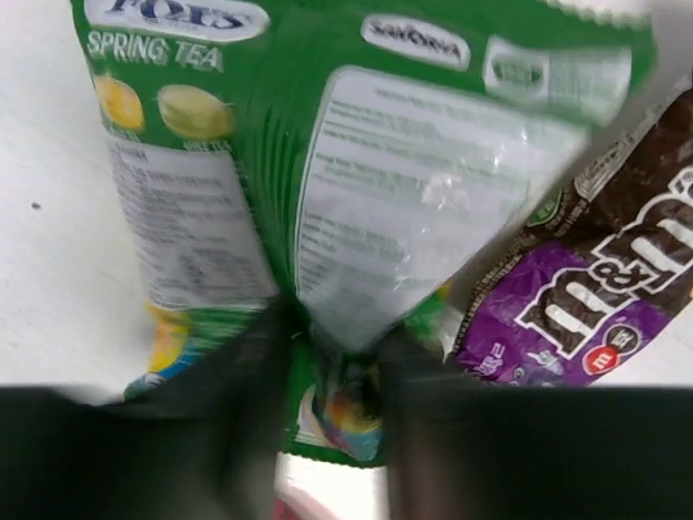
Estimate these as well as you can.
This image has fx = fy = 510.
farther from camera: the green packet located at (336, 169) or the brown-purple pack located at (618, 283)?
brown-purple pack

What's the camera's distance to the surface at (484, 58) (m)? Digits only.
0.106

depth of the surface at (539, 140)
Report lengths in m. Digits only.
0.105

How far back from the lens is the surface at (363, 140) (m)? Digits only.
0.104

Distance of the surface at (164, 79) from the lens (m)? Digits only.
0.116

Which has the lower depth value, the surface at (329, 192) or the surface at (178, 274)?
surface at (329, 192)

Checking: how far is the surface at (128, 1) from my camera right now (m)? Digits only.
0.115

